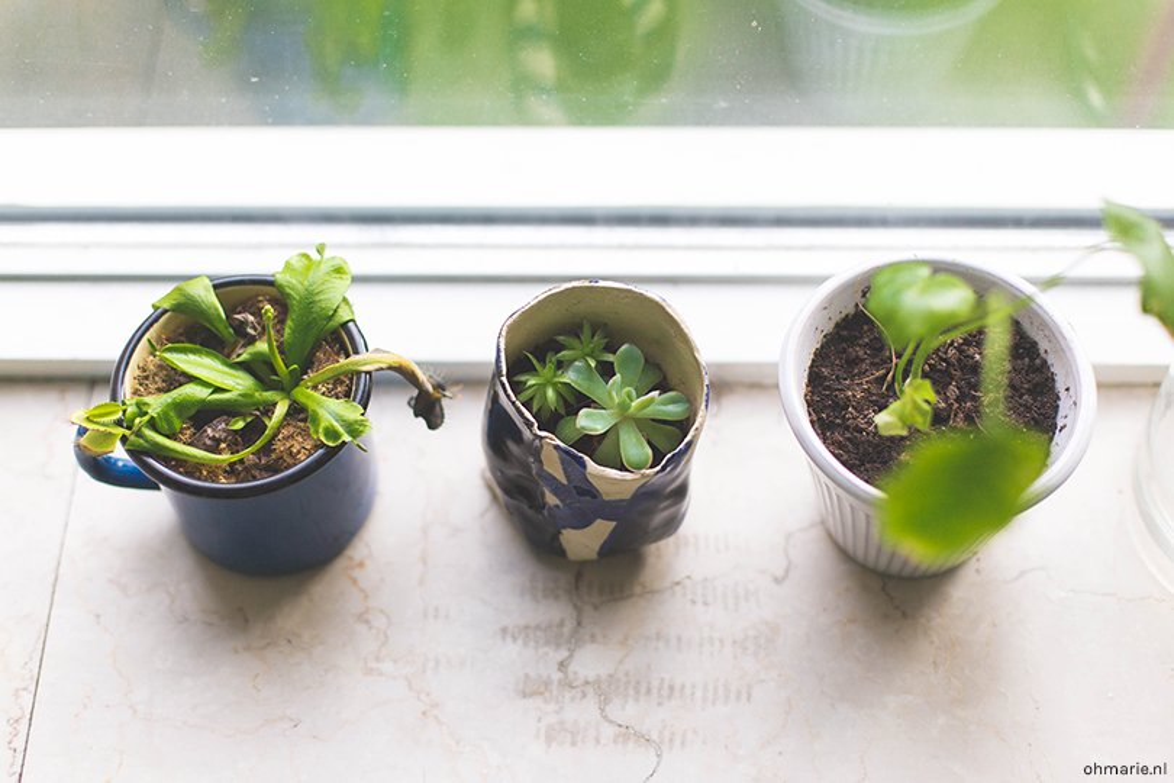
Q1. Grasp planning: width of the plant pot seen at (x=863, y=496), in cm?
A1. Looks like 9.6 centimeters.

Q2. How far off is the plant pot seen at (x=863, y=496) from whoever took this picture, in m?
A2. The camera is 0.564 meters from the plant pot seen at (x=863, y=496).

